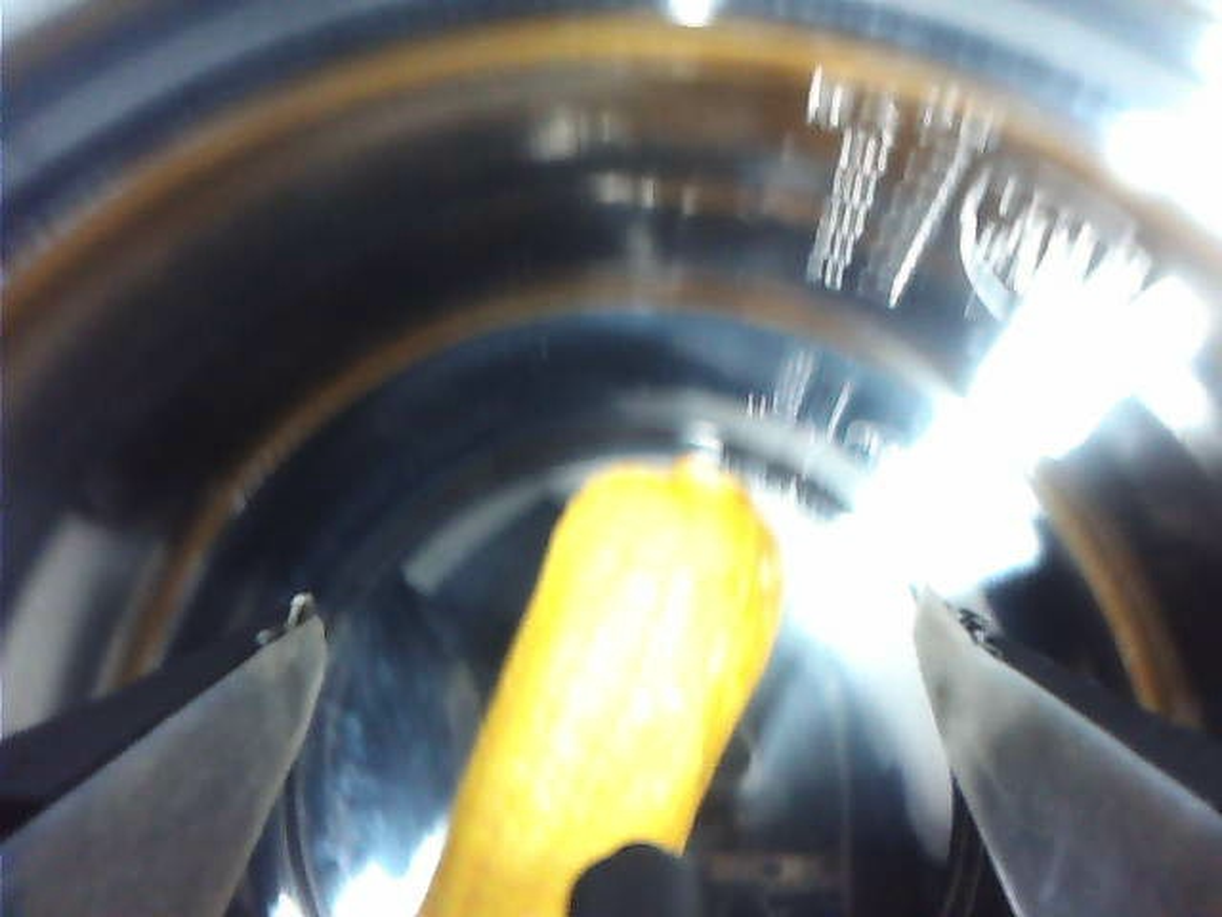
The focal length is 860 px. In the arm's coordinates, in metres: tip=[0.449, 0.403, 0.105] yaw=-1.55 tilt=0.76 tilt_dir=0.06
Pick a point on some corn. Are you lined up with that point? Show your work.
Corn: at (640, 669)
Where the gripper would land if it went straight down: (625, 622)
Error right in the image ≈ 0.002 m
Error up in the image ≈ -0.009 m
Image right, in the arm's axes = (cos(yaw), sin(yaw)) = (cos(-1.55), sin(-1.55)) = (0.021, -1.000)
Image up, in the arm's axes = (-sin(yaw), cos(yaw)) = (1.000, 0.021)
Move = error right * image right + error up * image up = 0.002 * (0.021, -1.000) + (-0.009) * (1.000, 0.021) = (-0.009, -0.002) m
Goal = tip + move = (0.449, 0.403) + (-0.009, -0.002) = (0.440, 0.401) m
Distance to move = sqrt((-0.009)^2 + (-0.002)^2) = 0.009 m
Lined up (within 0.02 m)? 0.009 < 0.02, so yes
